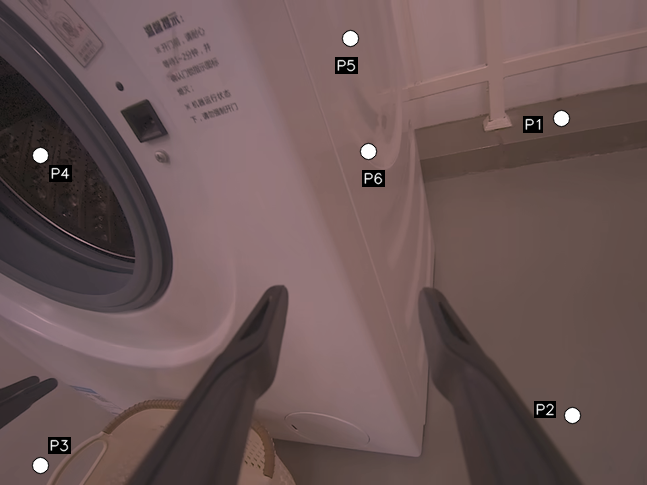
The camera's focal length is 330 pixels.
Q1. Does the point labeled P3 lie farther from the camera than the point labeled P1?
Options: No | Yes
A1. No

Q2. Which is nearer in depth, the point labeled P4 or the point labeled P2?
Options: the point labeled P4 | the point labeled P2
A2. the point labeled P2

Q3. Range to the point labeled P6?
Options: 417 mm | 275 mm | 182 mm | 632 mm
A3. 275 mm

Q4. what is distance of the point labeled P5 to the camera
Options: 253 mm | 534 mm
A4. 253 mm

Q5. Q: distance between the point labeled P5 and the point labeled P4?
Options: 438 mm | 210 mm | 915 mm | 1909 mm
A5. 438 mm

